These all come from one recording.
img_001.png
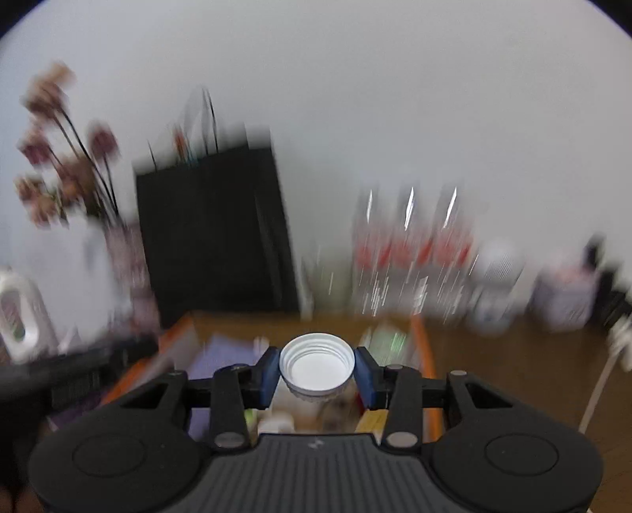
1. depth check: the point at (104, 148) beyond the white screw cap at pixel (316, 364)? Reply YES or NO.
YES
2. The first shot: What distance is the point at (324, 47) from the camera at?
0.374 m
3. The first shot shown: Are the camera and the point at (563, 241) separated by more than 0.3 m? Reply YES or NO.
YES
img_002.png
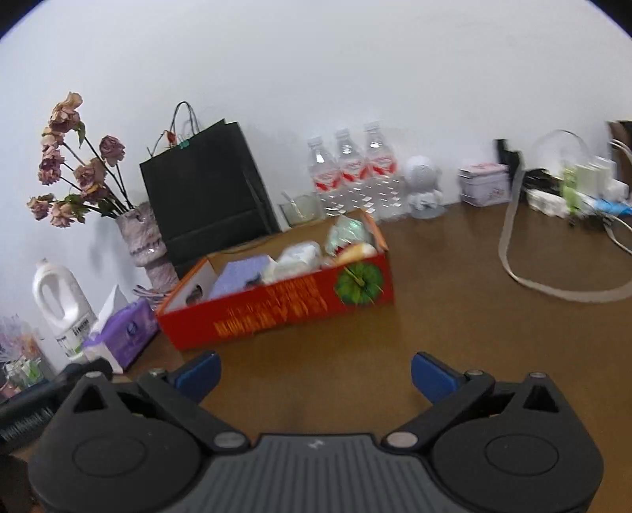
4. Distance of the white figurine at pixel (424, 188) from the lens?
0.578 m
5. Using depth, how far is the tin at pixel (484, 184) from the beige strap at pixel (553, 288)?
0.363 m
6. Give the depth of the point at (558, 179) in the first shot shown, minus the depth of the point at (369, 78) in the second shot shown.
-0.171 m
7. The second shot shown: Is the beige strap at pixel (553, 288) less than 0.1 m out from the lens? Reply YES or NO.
NO
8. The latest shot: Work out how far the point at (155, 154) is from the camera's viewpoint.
0.583 m
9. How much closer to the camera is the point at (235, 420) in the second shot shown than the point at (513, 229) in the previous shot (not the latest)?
0.159 m
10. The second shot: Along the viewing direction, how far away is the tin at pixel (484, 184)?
0.540 m
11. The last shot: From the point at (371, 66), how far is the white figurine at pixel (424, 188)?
0.306 m
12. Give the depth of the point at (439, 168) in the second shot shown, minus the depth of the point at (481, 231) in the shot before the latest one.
0.171 m
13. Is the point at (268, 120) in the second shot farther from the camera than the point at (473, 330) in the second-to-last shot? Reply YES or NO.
YES
